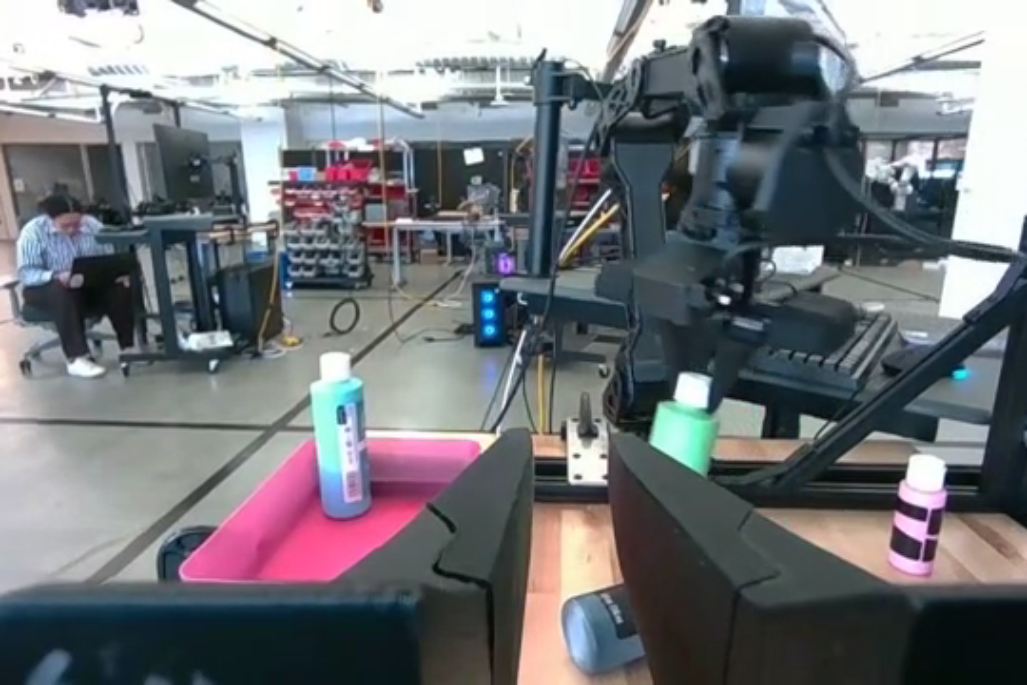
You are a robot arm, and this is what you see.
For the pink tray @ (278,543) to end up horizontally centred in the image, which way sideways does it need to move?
right
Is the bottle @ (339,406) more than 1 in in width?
yes
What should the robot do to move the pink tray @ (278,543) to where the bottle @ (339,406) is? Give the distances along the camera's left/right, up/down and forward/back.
right: 2.0 in, up: 4.9 in, forward: 0.8 in
